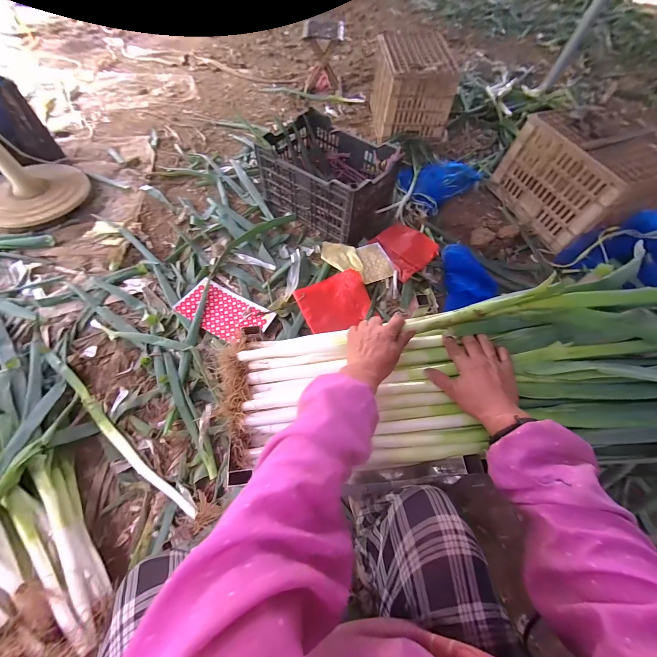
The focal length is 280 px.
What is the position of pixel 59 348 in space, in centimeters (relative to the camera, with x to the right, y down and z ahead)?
(-82.1, 6.1, 85.2)

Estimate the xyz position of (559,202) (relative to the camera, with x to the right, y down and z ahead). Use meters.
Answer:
(0.910, -0.496, 1.099)

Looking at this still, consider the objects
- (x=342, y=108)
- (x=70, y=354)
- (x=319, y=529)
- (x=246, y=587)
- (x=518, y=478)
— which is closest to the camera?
(x=246, y=587)

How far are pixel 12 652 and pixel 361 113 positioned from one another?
2.195 m

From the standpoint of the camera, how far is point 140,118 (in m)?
1.508

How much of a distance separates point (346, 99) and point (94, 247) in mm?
1574

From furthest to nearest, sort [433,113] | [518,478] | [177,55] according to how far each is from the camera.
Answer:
[177,55], [433,113], [518,478]

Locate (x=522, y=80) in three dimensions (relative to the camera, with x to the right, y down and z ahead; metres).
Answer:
(1.361, -1.738, 1.953)

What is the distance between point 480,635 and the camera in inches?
11.03

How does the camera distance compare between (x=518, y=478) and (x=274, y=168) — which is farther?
(x=274, y=168)

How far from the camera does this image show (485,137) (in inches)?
58.69

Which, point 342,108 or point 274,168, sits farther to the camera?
point 342,108

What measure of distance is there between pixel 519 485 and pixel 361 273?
2.626 ft

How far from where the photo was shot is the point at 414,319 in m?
0.548

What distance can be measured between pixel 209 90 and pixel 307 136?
3.403 ft

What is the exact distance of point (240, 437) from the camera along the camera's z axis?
46.5cm

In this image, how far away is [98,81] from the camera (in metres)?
1.654

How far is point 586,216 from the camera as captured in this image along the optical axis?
102.4 centimetres

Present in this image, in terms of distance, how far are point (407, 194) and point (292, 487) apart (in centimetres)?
132.0

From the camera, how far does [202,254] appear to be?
41.79 inches

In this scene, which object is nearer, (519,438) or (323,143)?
(519,438)

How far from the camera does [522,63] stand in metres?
1.915

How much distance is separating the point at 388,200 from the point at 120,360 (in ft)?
3.793
